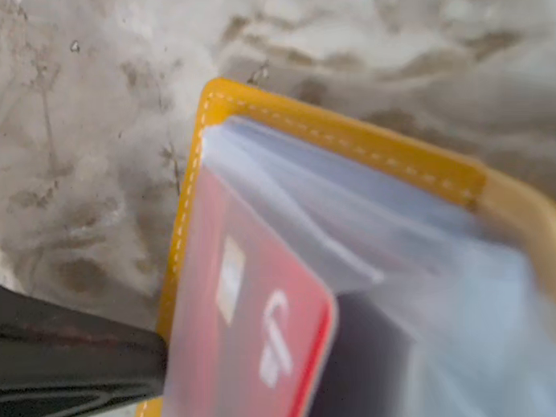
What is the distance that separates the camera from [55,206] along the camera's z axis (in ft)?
0.493

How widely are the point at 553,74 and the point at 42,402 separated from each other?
0.369 feet

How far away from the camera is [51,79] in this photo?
149 mm

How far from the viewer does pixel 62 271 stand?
149 millimetres

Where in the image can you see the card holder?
(341, 146)

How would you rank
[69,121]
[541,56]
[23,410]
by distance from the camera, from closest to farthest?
[541,56] < [23,410] < [69,121]

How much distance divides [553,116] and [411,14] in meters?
0.025

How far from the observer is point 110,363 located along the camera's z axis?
10.7 cm

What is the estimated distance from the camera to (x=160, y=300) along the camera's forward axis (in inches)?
4.99

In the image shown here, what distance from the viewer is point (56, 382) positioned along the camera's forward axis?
0.330ft

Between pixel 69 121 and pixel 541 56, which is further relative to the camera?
pixel 69 121

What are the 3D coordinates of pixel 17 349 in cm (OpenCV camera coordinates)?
(-5.2, 2.7, 10.0)

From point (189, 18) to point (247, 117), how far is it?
0.027m

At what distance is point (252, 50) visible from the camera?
0.109 metres

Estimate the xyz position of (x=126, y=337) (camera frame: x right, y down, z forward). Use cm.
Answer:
(-3.3, 2.6, 11.0)

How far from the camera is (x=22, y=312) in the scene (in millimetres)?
102

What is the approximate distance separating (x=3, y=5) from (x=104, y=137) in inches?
2.71

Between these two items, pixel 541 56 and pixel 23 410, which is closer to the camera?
pixel 541 56
